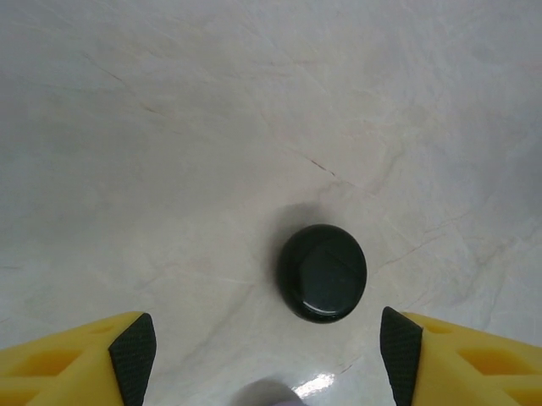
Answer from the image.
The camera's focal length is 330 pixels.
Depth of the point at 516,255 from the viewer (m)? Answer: Roughly 0.267 meters
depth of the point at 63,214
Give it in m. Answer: Roughly 0.131 meters
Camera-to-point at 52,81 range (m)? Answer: Roughly 0.132 meters
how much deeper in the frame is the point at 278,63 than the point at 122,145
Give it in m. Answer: Roughly 0.037 meters
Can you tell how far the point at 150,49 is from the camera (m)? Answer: Roughly 0.150 meters
